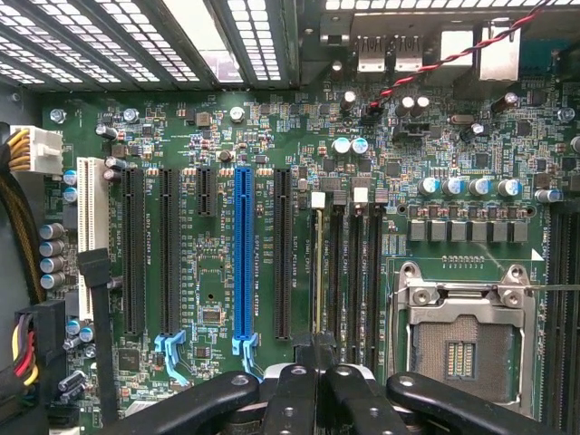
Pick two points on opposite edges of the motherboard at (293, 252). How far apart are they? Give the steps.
Actual size ≈ 26.6 cm
Endpoints: (62, 261), (549, 244)
Apparent size = sqrt((549 - 62)^2 + (261 - 244)^2) = 487 px
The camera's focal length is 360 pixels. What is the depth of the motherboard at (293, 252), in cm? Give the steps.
Distance from the camera = focal length * actual size / apparent size = 360 * 26.6 / 487 = 19.7 cm
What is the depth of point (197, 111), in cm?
19.3
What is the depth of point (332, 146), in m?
0.188
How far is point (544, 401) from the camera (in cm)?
18.9
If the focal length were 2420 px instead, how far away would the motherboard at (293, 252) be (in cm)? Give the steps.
Distance from the camera = focal length * actual size / apparent size = 2420 * 26.6 / 487 = 132.2 cm
